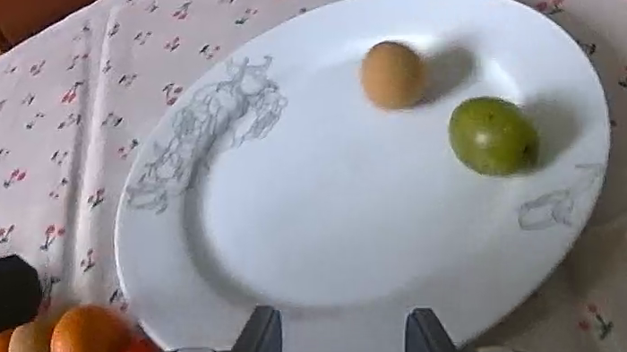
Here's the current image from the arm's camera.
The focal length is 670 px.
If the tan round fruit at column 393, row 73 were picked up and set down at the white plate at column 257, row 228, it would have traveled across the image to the left.
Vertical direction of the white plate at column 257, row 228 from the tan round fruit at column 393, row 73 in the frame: down
